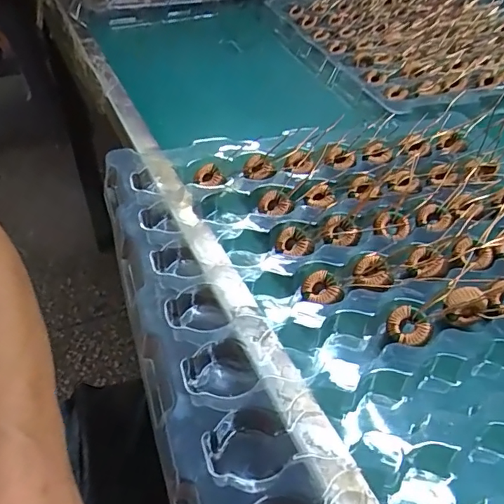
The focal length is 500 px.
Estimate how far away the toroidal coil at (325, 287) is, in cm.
26.7
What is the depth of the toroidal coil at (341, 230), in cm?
30.1
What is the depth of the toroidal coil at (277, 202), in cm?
31.7
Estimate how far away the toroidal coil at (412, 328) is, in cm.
25.1
